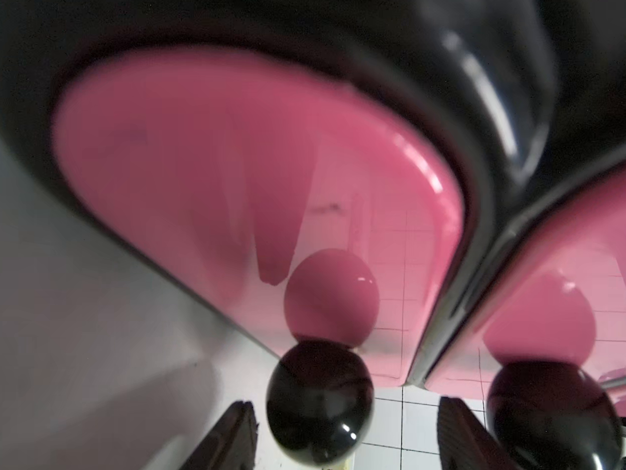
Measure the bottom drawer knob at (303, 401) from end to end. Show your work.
True span ~ 2.8 cm
Endpoints: (266, 395), (372, 412)
Span in pixels = sqrt((372 - 266)**2 + (412 - 395)**2) = 107 px
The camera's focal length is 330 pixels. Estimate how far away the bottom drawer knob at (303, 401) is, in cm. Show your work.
Distance = focal length * true span / span in pixels = 330 * 2.8 / 107 = 8.6 cm
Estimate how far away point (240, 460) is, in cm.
8.2
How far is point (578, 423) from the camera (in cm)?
8.2
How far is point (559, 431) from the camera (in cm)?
8.3
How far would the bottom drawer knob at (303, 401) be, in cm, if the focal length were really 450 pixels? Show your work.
Distance = focal length * true span / span in pixels = 450 * 2.8 / 107 = 11.8 cm
